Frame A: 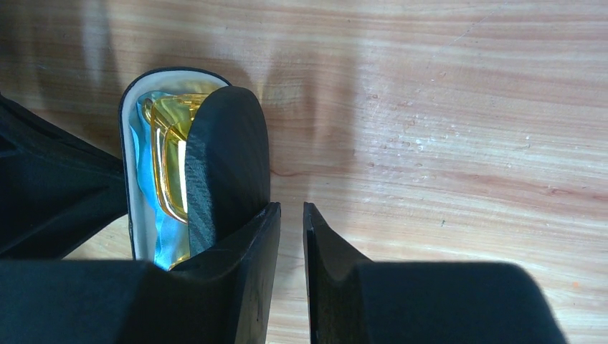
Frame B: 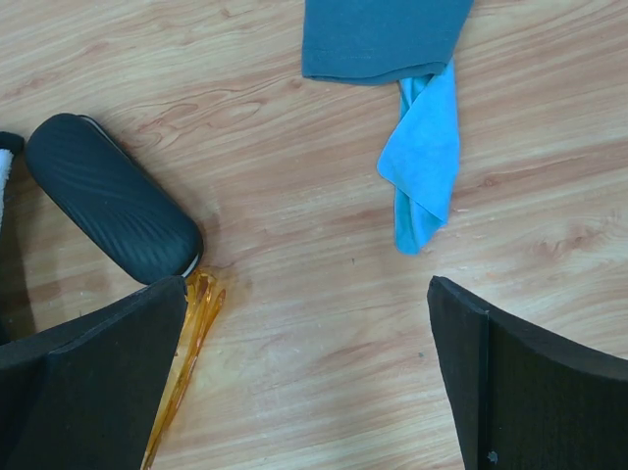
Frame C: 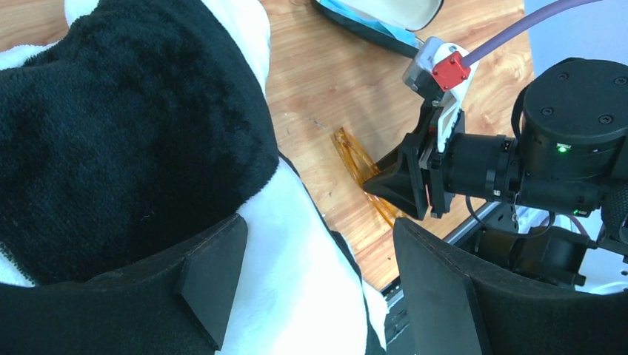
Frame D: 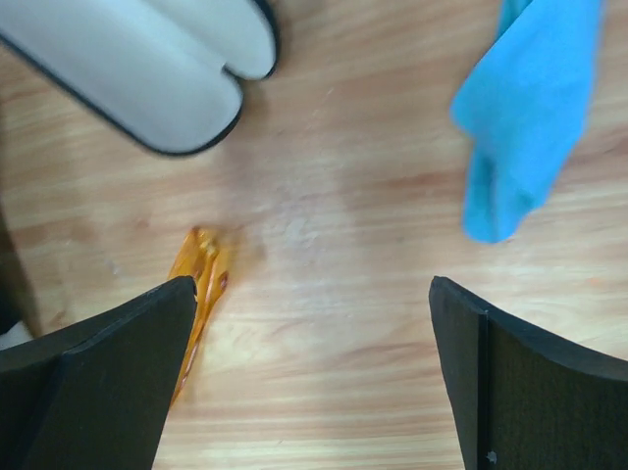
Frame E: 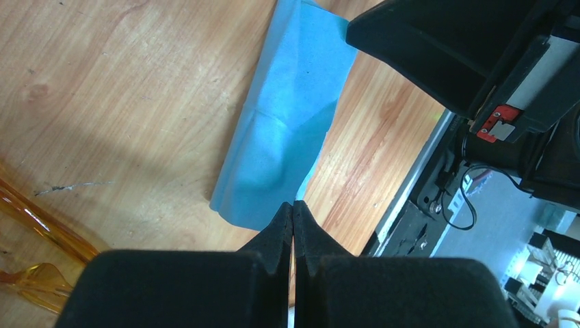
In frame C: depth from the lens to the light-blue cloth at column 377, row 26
32.6 centimeters

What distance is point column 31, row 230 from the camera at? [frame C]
10.8 centimeters

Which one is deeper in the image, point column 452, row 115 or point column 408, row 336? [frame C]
point column 408, row 336

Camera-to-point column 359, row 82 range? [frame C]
37.4 centimeters

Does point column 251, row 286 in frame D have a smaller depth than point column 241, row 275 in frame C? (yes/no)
no

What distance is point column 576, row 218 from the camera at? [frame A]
17.1 centimeters

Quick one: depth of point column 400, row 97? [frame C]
40.7 centimeters

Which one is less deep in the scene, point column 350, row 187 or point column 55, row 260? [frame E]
point column 55, row 260

